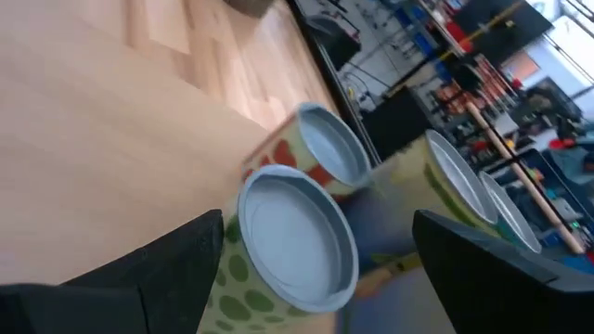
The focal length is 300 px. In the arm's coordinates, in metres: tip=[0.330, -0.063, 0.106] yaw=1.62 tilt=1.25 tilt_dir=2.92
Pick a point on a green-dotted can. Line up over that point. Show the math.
Green-dotted can: pixel (296, 243)
Going straight down, the gripper lands at: (285, 246)
Gap right in the picture ≈ 0.005 m
Gap up in the picture ≈ 0.004 m
Picture right, in the arm's axes = (cos(yaw), sin(yaw)) = (cos(1.62), sin(1.62)) = (-0.049, 0.999)
Picture up, in the arm's axes = (-sin(yaw), cos(yaw)) = (-0.999, -0.049)
Move = gap right × picture right + gap up × picture up = 0.005 × (-0.049, 0.999) + 0.004 × (-0.999, -0.049) = (-0.004, 0.005) m
New position = tip + move = (0.330, -0.063) + (-0.004, 0.005) = (0.326, -0.058) m
Distance to move = √((-0.004)² + 0.005²) = 0.006 m
Lined up before moving (within 0.02 m)? 0.006 < 0.02, so yes
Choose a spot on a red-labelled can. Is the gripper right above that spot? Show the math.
Red-labelled can: pixel (327, 152)
Going straight down, the gripper lands at: (285, 246)
Gap right in the picture ≈ 0.030 m
Gap up in the picture ≈ 0.078 m
Picture right, in the arm's axes = (cos(yaw), sin(yaw)) = (cos(1.62), sin(1.62)) = (-0.049, 0.999)
Picture up, in the arm's axes = (-sin(yaw), cos(yaw)) = (-0.999, -0.049)
Move = gap right × picture right + gap up × picture up = 0.030 × (-0.049, 0.999) + 0.078 × (-0.999, -0.049) = (-0.079, 0.026) m
New position = tip + move = (0.330, -0.063) + (-0.079, 0.026) = (0.251, -0.037) m
Distance to move = √((-0.079)² + 0.026²) = 0.083 m
Lined up (within 0.02 m)? 0.083 ≥ 0.02, so no
